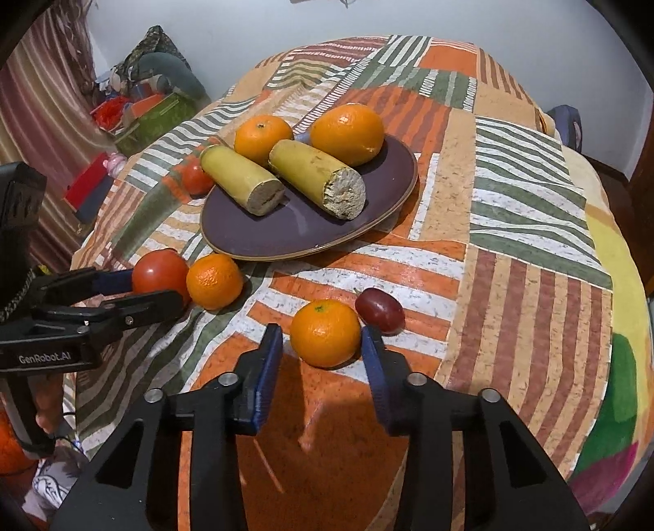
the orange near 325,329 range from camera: 4.2 in
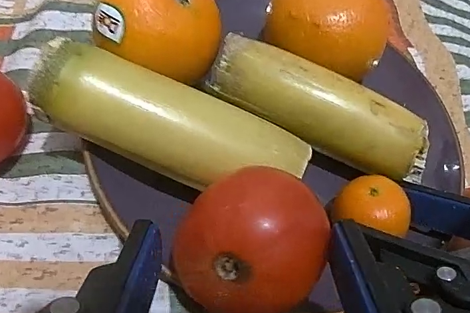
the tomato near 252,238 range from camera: 4.2 in
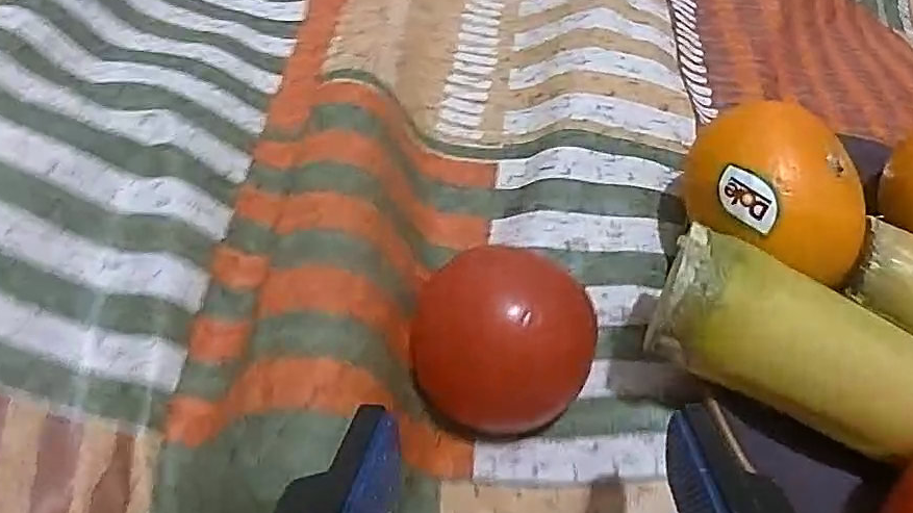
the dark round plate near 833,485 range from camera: 6.3 in
